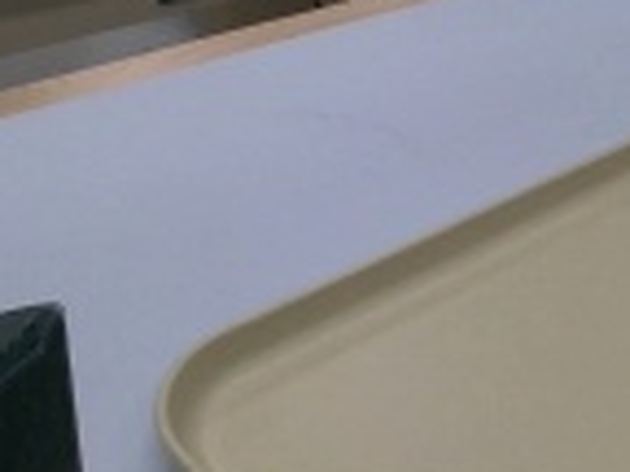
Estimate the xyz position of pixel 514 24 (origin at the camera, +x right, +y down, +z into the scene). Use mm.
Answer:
(107, -113, 509)

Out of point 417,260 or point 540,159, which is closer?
point 417,260

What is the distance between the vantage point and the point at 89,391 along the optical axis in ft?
0.839

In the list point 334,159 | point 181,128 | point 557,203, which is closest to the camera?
point 557,203

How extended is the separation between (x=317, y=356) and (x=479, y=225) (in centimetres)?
7.5

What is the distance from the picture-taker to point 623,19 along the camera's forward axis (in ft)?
1.665

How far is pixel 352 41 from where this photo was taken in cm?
50.1

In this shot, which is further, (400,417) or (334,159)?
(334,159)

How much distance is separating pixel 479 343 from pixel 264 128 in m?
0.179

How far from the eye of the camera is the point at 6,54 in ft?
4.685

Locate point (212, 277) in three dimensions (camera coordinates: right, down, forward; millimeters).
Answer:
(-32, 13, 302)

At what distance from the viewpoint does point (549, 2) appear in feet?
1.782

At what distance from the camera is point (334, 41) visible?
502mm

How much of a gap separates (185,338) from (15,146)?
173 mm

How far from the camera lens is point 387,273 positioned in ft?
0.919

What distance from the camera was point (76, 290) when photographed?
301mm

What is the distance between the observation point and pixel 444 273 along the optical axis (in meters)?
0.288

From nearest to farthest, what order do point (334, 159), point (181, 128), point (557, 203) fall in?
point (557, 203)
point (334, 159)
point (181, 128)

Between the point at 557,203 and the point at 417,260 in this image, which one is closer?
the point at 417,260

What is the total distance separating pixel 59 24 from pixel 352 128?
1.150 meters

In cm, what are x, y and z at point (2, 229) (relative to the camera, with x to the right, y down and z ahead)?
(-10.9, -0.2, 34.2)

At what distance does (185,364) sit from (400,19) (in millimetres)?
337

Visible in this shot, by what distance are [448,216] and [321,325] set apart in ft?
0.261
